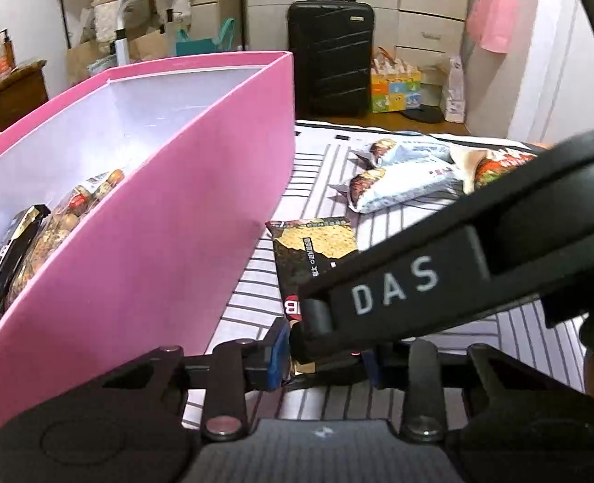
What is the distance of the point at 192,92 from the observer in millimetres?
280

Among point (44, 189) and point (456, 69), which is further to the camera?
point (456, 69)

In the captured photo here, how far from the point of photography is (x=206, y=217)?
0.158m

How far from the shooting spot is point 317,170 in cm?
30.6

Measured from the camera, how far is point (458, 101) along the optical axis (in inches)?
55.22

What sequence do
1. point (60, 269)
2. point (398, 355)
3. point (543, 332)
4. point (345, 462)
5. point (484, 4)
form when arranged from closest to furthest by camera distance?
point (345, 462) → point (60, 269) → point (398, 355) → point (543, 332) → point (484, 4)

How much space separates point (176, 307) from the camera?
140mm

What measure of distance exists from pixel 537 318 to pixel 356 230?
0.454 ft

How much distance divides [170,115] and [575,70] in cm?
125.7

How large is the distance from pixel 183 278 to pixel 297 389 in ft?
0.247

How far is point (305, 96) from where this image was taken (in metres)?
1.397

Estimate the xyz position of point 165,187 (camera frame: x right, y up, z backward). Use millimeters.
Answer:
(-49, 20, -120)

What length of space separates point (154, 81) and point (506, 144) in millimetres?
407

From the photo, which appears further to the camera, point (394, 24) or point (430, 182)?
point (394, 24)

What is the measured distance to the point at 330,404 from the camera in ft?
0.485

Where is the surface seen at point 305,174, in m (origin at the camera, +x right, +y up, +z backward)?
(0.008, 0.060, -0.302)

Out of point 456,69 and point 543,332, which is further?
point 456,69

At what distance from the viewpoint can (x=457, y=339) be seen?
0.545ft

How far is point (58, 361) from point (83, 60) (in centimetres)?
174.4

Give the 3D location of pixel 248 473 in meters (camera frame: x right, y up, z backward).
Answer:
(-0.009, -0.039, -0.048)

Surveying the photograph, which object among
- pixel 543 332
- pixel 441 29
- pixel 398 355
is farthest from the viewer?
pixel 441 29

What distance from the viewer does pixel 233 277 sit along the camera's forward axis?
201 millimetres

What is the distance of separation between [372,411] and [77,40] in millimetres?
1953
